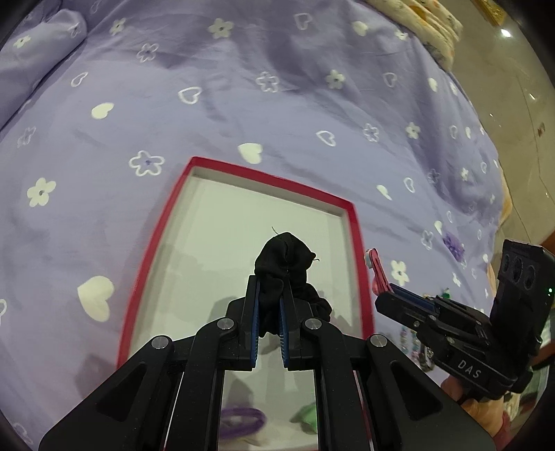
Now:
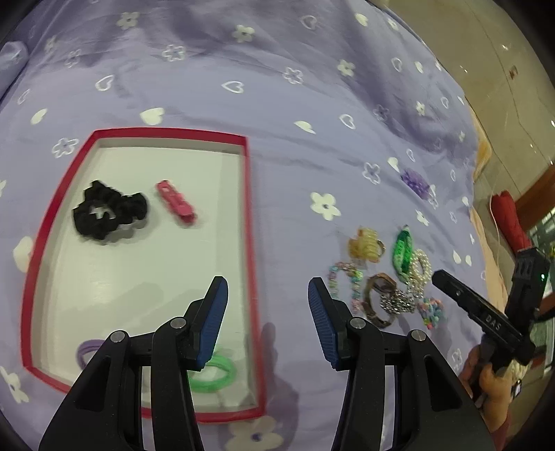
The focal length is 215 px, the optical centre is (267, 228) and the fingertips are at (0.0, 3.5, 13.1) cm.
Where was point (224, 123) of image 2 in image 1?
[322, 178]
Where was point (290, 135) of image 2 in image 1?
[375, 201]
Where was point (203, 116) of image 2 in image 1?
[302, 165]
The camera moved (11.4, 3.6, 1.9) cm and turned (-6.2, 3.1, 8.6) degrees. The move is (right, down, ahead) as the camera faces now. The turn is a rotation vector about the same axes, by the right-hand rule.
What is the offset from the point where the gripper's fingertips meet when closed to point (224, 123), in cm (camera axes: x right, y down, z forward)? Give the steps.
Match in image 1: (322, 178)
Lens distortion: too large to triangulate
Depth ≈ 27.7 cm
Right of the camera ≈ -6.2 cm
Down from the camera ≈ -15.0 cm
Offset = (right, down, depth) - fingertips = (-6.2, -15.0, 27.7) - (0.0, 3.5, 13.1) = (-6.2, -18.5, 14.6) cm
Between the fingers? no
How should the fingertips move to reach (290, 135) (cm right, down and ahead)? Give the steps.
Match in image 1: (375, 201)
Lens distortion: too large to triangulate
Depth ≈ 30.1 cm
Right of the camera ≈ 3.4 cm
Down from the camera ≈ -14.0 cm
Offset = (right, down, depth) - fingertips = (3.4, -14.0, 30.1) - (0.0, 3.5, 13.1) = (3.4, -17.5, 17.0) cm
Between the fingers? no
